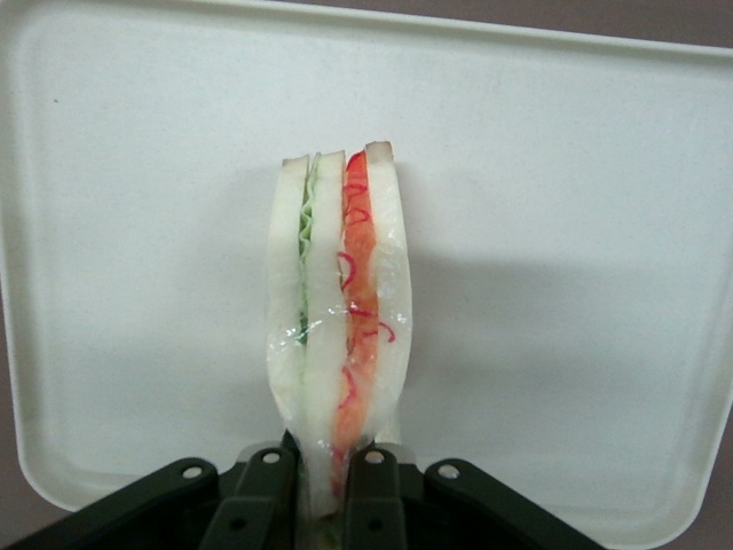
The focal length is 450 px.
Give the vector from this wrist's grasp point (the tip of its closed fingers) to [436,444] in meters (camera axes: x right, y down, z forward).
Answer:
(0.050, 0.039, 0.086)

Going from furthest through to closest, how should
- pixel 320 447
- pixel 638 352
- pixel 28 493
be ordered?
1. pixel 28 493
2. pixel 638 352
3. pixel 320 447

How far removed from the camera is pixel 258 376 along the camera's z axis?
240 millimetres

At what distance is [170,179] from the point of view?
216mm

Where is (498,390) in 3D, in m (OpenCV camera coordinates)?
(0.070, 0.059, 0.242)

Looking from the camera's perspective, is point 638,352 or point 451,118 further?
point 638,352

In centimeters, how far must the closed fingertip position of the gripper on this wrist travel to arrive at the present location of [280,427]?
9.6

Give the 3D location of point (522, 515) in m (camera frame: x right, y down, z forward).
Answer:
(0.033, 0.050, 0.094)

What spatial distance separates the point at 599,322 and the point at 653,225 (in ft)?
0.182

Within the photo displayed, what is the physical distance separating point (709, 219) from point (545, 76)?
0.362 feet

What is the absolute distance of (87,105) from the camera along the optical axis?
0.208 m

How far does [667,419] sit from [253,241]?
246 millimetres

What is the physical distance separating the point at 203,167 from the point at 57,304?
107 millimetres

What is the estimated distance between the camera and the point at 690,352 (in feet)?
0.778

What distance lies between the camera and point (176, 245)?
0.223m

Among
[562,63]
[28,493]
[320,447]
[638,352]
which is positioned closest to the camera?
[320,447]

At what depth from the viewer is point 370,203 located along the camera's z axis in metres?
0.152

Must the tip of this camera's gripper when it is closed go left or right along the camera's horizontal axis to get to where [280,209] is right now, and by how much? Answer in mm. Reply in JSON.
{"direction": "left", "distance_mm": 19}

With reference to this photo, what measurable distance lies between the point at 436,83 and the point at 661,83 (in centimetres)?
10.5

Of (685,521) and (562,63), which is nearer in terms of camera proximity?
(562,63)

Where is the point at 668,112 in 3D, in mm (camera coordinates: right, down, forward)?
(141, -80, 209)

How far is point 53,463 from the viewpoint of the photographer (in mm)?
249

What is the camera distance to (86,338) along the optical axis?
0.235 m

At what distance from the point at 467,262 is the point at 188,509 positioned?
166 millimetres

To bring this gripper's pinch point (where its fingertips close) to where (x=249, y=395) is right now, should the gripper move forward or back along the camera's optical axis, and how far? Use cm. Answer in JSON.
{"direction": "forward", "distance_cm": 7.9}

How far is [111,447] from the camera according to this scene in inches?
9.83

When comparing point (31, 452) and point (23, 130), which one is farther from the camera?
point (31, 452)
